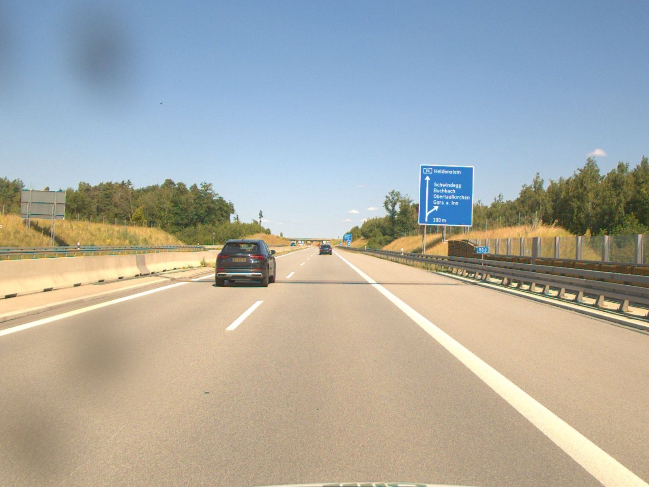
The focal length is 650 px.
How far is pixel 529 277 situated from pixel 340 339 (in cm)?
1205

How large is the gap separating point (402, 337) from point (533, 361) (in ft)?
8.96

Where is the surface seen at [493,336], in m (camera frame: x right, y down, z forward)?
(2.86, 1.49, 11.02)

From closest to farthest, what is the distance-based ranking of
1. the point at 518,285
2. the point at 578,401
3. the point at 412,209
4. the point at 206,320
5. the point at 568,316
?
the point at 578,401, the point at 206,320, the point at 568,316, the point at 518,285, the point at 412,209

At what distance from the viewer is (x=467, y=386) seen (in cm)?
715

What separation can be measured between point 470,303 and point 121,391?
11.8 meters

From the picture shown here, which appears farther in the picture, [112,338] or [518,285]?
[518,285]

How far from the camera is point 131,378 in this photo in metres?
7.36

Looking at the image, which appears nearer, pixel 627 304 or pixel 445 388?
pixel 445 388

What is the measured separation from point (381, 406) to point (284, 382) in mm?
1428

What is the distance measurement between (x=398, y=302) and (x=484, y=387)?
408 inches

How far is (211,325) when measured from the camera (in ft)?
39.7

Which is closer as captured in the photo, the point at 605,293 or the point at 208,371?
the point at 208,371

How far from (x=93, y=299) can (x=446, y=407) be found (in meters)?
12.9

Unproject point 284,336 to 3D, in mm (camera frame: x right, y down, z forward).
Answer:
(-651, 1456, 10835)

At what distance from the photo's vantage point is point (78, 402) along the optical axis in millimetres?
6270

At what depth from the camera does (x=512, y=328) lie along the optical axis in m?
12.1

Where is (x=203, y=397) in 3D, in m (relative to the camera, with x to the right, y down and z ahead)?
(-1.19, 1.45, 6.49)

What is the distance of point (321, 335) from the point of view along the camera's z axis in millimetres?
10979

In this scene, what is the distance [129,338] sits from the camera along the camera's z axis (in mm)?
10404

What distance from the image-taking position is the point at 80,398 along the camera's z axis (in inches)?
254

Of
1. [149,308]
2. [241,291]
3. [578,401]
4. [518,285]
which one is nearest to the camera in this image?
[578,401]

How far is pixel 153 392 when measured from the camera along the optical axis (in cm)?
671
